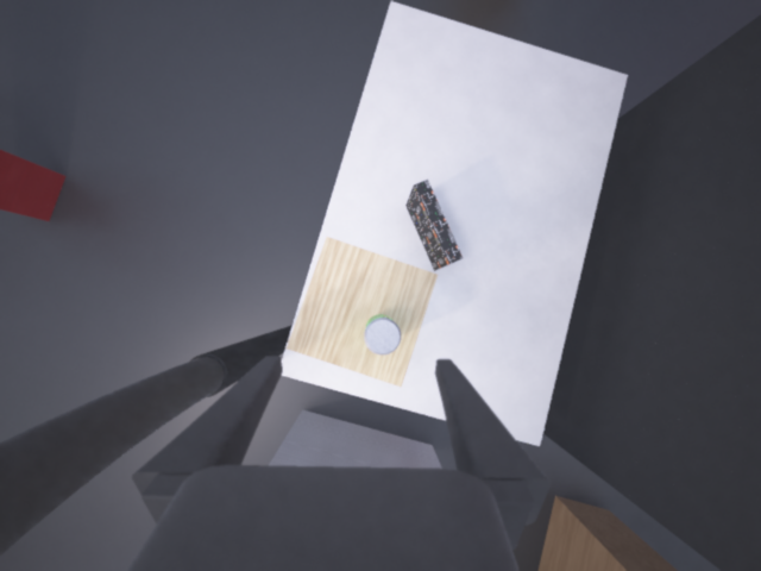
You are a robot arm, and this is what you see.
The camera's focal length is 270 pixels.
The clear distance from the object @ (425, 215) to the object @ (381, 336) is 5.7 inches.
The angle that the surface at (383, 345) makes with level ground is 1 deg.
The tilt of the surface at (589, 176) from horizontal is 0 deg.
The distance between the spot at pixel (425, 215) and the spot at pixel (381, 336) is 9.4 inches.
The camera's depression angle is 86 deg.
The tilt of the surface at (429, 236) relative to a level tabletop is 89 deg.
